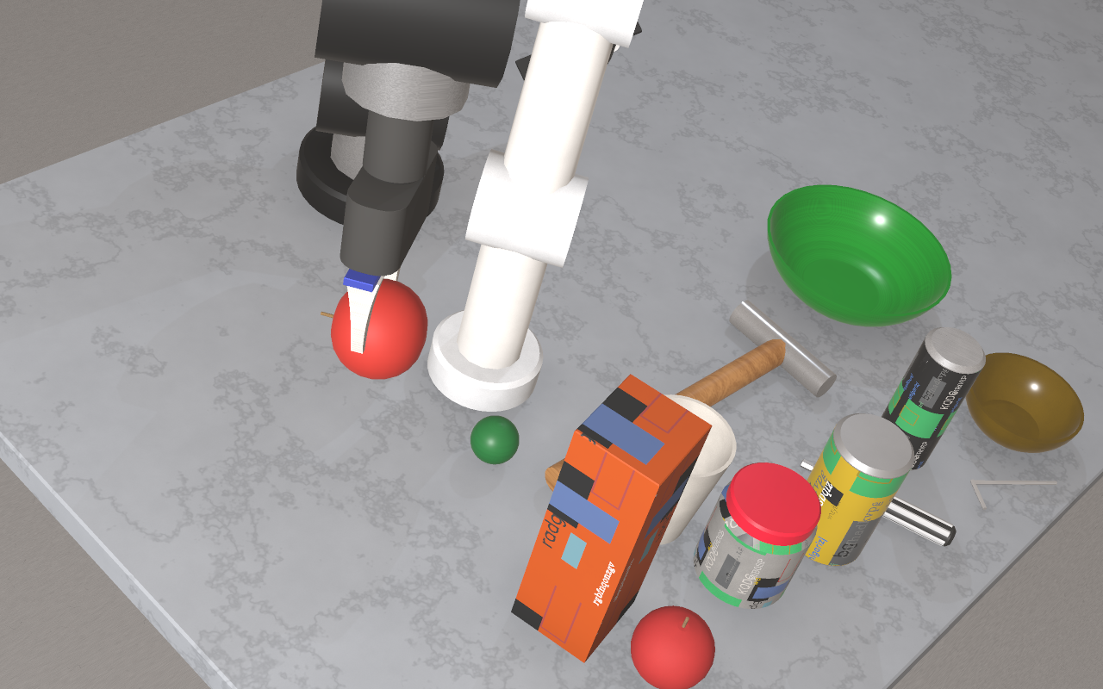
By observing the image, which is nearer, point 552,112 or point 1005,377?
point 552,112

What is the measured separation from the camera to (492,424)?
1.238 meters

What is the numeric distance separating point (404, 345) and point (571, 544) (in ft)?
0.595

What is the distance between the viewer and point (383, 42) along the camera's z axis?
35.73 inches

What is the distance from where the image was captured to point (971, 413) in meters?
1.399

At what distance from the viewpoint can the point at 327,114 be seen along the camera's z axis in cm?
134.7

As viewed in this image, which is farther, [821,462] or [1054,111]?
[1054,111]

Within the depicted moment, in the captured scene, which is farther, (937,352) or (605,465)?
(937,352)

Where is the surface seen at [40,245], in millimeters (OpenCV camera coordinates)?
(-436, -85, 1320)

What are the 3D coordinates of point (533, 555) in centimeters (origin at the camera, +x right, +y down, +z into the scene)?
(-1.3, 15.1, 111.0)

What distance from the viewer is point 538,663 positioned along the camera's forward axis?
1135 millimetres

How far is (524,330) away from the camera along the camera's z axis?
1.271 meters

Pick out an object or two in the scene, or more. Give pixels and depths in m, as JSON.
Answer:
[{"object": "jar", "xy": [757, 535], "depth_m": 1.152}, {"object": "bowl", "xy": [856, 256], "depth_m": 1.550}]

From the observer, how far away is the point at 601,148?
159.3 centimetres

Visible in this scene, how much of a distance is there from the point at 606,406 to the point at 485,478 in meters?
0.237

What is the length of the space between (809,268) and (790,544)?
1.435 ft

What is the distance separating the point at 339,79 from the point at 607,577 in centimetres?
51.5

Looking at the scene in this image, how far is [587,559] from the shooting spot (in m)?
1.079
